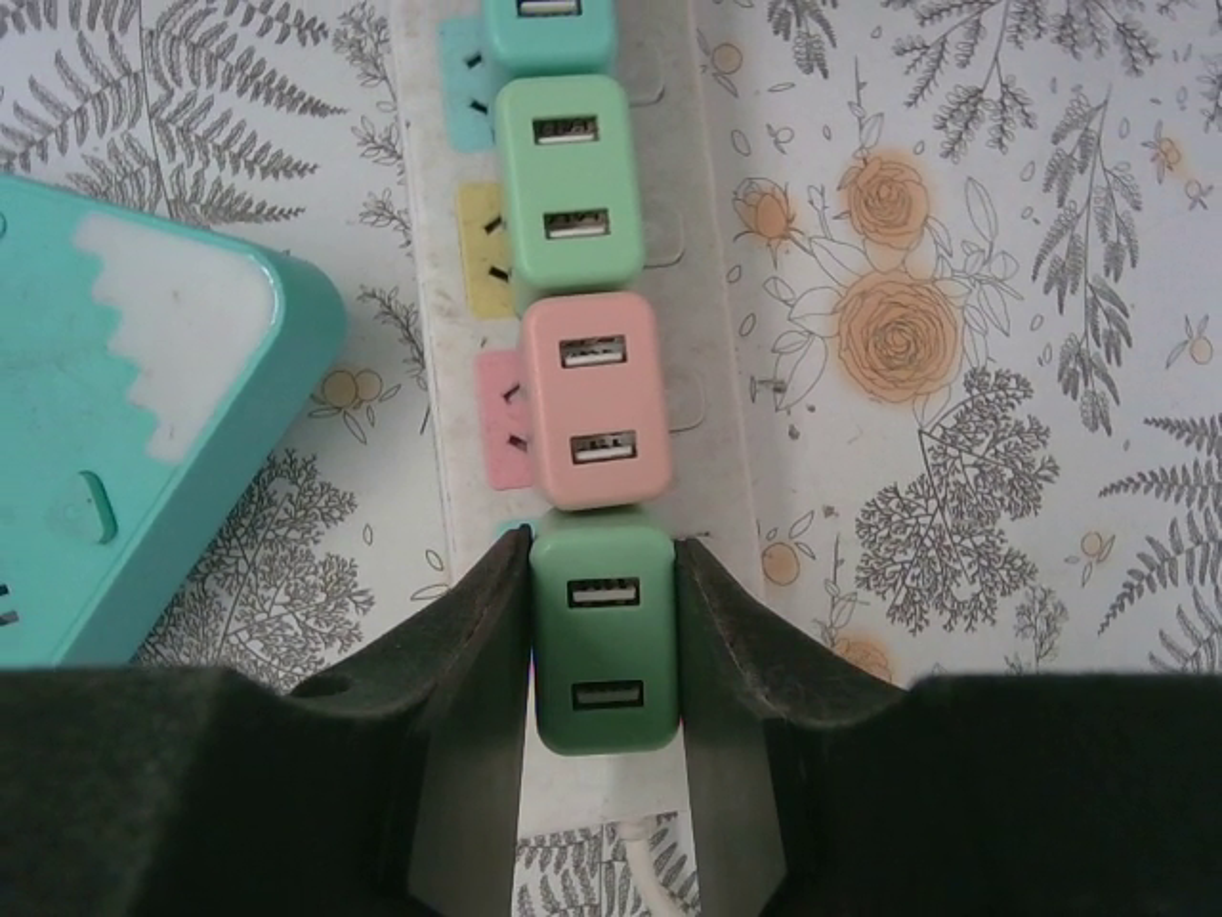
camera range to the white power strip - 18.7 cm
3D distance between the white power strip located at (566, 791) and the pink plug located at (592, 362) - 11.2 cm
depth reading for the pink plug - 14.2 cm
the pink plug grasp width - 2.5 cm
